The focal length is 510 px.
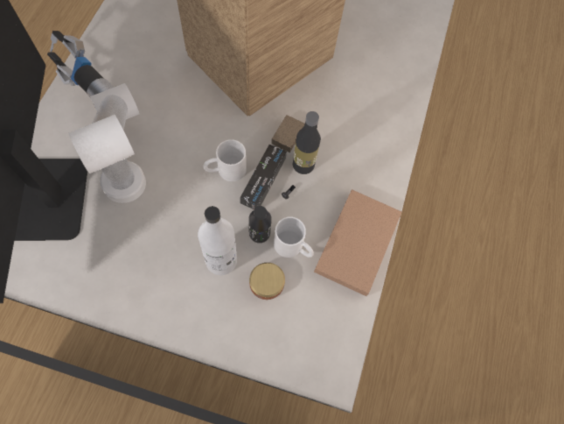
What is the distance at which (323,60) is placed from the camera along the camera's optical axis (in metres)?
1.49

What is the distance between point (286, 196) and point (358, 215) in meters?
0.19

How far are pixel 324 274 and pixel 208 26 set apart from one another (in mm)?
665

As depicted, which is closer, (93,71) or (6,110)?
(6,110)

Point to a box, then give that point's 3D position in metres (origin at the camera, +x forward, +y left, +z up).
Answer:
(263,177), at (1.312, 0.046, 0.088)

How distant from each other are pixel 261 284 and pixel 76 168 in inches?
22.18

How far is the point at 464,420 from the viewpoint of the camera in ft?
6.60

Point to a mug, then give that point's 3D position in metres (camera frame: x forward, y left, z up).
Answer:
[290, 235], at (1.293, -0.022, -0.058)

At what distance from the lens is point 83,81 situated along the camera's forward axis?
127.2 cm

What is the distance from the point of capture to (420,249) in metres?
2.28

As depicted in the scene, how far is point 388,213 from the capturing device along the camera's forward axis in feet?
4.27

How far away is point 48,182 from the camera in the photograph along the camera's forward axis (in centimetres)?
122.2

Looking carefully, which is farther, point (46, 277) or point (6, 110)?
point (46, 277)

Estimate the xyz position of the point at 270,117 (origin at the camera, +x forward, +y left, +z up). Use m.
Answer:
(1.428, 0.031, 0.261)

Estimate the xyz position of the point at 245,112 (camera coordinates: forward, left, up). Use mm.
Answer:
(1421, 101, 274)

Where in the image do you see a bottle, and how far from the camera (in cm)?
(218, 243), 106.1 cm

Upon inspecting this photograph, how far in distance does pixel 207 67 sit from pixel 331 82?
356mm

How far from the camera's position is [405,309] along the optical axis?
217.1 cm

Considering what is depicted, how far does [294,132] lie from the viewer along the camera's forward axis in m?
1.38
